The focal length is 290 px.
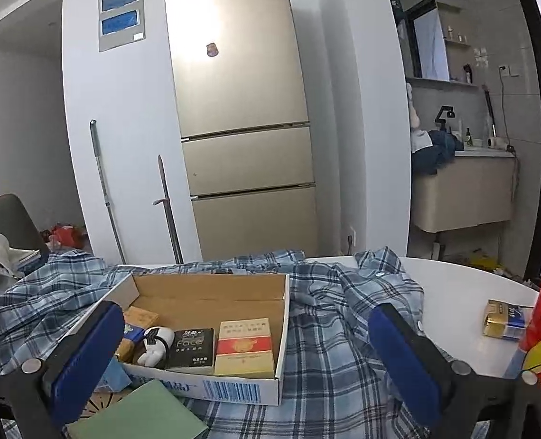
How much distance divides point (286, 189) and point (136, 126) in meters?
1.021

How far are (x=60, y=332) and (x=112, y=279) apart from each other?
0.515ft

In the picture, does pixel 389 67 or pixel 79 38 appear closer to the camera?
pixel 389 67

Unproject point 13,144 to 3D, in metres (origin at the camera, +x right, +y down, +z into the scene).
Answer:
(-2.593, -0.778, 2.029)

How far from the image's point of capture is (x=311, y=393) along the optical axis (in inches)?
9.17

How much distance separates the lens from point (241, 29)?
3.221ft

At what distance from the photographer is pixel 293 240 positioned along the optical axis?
1.252 metres

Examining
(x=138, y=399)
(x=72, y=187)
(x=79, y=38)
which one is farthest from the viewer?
(x=72, y=187)

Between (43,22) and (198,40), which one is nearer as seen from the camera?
(198,40)

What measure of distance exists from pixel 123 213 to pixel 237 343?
169.1 cm

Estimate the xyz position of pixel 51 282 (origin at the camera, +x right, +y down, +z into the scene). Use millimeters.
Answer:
(-389, 115, 406)

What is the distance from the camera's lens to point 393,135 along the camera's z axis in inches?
47.49

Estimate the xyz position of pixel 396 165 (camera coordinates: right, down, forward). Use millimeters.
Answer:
(589, -246, 1248)

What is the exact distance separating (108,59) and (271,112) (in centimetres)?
118.6

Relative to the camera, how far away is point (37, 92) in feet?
7.553

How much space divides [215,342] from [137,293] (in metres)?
0.187

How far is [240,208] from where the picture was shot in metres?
1.204

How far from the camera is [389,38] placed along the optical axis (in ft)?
3.508

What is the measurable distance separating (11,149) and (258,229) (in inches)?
108.80

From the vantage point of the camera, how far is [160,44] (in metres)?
1.400

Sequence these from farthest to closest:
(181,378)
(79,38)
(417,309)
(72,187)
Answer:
1. (72,187)
2. (79,38)
3. (417,309)
4. (181,378)

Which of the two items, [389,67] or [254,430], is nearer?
[254,430]

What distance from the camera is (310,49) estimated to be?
58.70 inches
